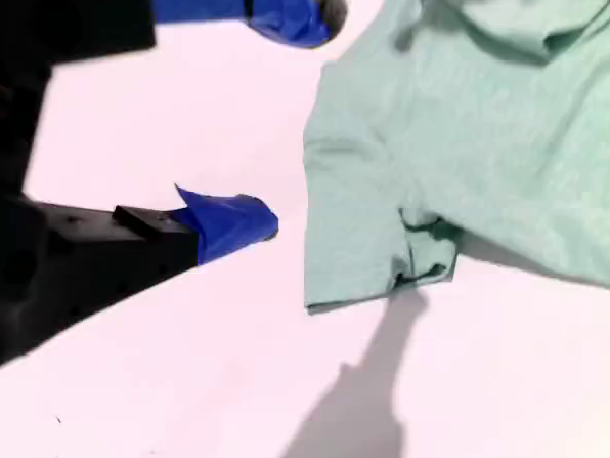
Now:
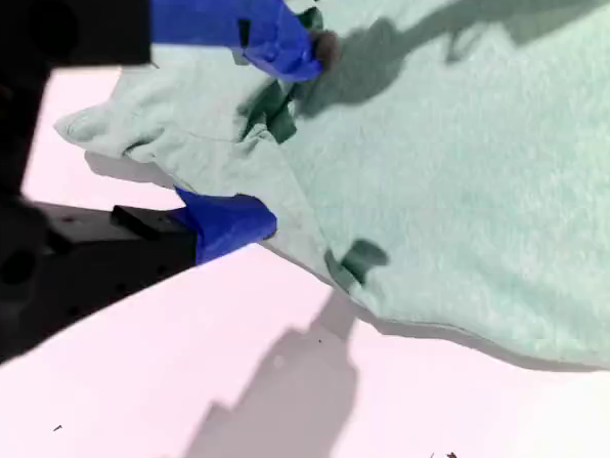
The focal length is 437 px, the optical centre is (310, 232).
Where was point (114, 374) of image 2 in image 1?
[305, 416]
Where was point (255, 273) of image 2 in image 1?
[495, 315]
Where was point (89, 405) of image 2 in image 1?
[277, 449]
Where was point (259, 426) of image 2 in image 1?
out of view
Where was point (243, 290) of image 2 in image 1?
[478, 335]
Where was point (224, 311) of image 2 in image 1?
[452, 360]
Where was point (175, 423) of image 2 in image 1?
out of view
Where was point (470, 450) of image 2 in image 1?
out of view
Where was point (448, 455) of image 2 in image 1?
out of view
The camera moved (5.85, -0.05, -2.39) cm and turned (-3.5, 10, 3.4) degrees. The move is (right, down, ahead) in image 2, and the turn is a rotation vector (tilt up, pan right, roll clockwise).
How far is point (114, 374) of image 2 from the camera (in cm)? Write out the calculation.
Same point in image 1: (305, 416)
Lens distortion: too large to triangulate
Depth by eye ~ 19.6 cm
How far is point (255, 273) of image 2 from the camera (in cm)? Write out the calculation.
Same point in image 1: (495, 315)
Lens distortion: too large to triangulate
Depth by eye ~ 18.0 cm
